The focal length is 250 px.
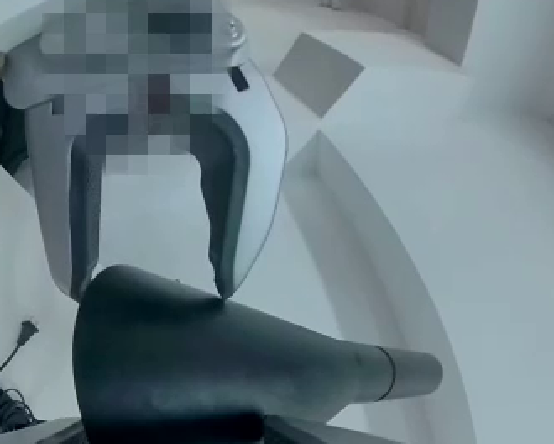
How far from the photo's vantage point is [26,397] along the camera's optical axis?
0.550 feet

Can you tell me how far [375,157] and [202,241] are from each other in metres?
0.556

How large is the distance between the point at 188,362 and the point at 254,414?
1.52 inches

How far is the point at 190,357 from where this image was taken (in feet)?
0.263

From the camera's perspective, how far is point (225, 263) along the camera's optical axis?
12.1 centimetres

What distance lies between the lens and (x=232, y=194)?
4.69 inches

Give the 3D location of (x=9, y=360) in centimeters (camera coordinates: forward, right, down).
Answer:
(17.0, -33.3, 16.1)

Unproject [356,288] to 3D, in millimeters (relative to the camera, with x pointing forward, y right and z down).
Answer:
(685, 216, 165)

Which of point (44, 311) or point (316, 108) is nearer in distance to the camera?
point (44, 311)

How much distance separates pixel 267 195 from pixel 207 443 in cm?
11.2

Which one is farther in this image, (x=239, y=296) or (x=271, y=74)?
(x=271, y=74)

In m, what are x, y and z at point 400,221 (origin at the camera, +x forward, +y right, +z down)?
(0.630, 0.291, -0.011)

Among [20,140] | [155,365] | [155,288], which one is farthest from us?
[20,140]

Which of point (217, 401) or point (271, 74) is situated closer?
point (217, 401)

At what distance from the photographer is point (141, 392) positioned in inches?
2.45

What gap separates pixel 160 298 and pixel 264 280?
1.978 ft

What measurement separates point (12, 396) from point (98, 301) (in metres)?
0.313

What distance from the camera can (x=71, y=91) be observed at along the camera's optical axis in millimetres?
78

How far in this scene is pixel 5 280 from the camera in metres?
0.224

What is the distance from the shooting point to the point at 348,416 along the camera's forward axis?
0.482m

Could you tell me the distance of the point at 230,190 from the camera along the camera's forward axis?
119mm

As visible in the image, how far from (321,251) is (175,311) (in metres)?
0.683

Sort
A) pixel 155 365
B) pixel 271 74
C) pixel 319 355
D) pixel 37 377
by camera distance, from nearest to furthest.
pixel 155 365, pixel 319 355, pixel 37 377, pixel 271 74
